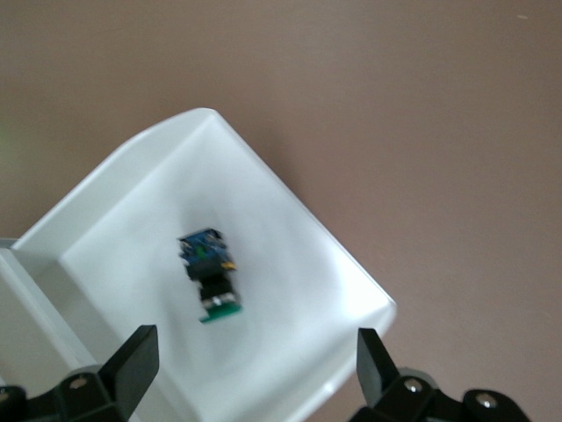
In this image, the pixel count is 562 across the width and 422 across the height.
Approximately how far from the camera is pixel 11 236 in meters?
0.450

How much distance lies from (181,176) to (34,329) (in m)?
0.173

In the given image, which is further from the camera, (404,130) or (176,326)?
(404,130)

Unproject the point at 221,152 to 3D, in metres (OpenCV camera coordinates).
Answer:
(-0.060, -0.059, 0.334)

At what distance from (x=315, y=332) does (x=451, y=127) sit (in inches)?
10.53

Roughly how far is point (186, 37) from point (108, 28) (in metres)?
0.118

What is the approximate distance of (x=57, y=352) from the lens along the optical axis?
9.93 inches

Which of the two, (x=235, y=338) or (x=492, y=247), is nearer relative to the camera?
(x=235, y=338)

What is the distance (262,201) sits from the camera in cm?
32.2

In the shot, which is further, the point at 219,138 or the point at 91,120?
the point at 91,120

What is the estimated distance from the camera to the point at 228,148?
13.13 inches

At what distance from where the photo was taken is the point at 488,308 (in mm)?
349

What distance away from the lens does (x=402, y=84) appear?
1.279 ft

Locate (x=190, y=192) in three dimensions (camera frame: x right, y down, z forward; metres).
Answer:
(-0.091, -0.020, 0.335)

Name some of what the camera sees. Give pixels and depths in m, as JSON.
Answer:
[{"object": "green-capped button", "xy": [209, 272], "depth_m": 0.294}, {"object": "drawer", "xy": [290, 265], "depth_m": 0.310}]

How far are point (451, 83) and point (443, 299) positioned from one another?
0.240m

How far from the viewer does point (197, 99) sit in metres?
0.429

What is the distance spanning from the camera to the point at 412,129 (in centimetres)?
38.2
